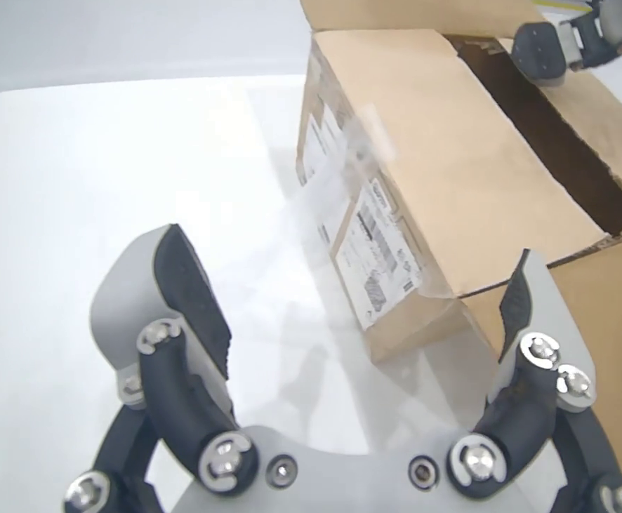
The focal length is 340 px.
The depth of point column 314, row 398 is 28.7 cm.
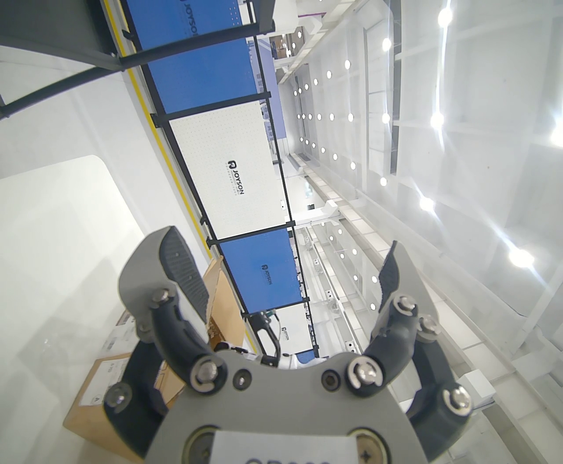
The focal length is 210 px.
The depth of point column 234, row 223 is 288.8 cm.
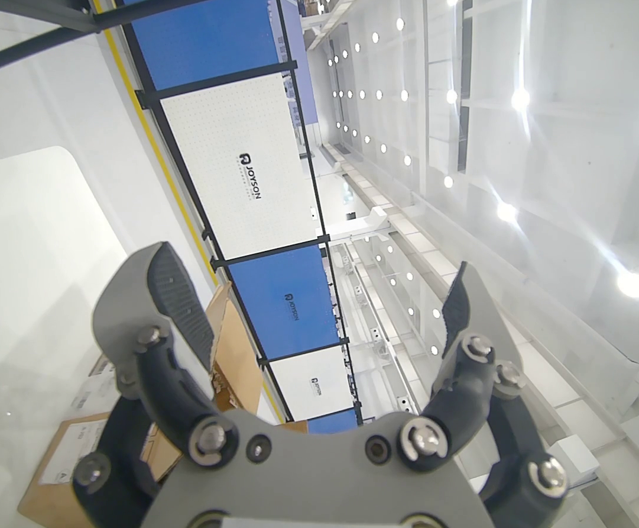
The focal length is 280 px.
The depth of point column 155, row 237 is 200.8 cm.
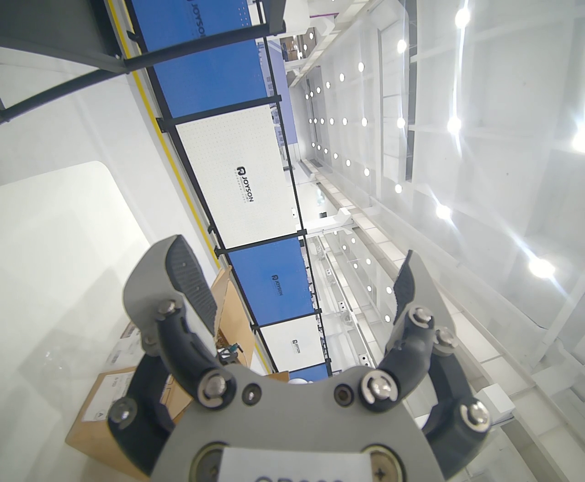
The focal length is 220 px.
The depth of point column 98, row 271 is 40.8 cm.
